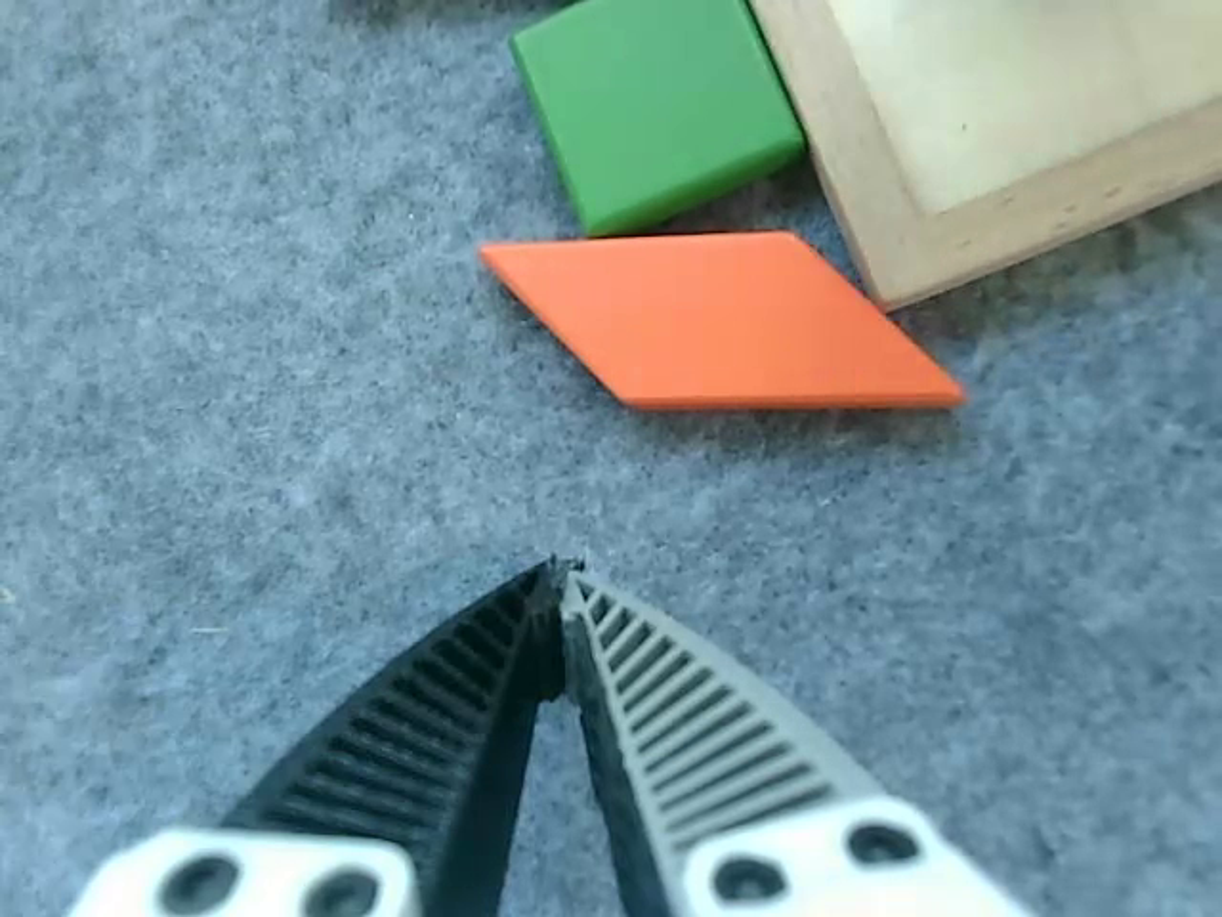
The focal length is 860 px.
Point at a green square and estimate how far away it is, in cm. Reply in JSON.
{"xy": [659, 96], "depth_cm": 12.8}
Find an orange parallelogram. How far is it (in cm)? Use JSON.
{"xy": [732, 319], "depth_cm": 12.4}
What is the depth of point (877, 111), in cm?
12.6
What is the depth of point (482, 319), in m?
0.14
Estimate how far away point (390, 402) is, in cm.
14.5
